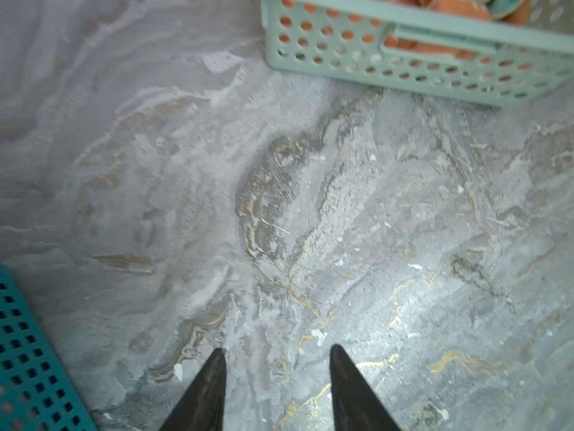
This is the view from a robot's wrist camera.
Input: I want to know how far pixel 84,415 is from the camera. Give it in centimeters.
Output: About 17.1 centimetres.
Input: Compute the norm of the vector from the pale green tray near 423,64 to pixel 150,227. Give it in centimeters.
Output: About 25.1 centimetres.
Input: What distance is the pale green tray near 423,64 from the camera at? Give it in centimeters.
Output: About 19.3 centimetres.
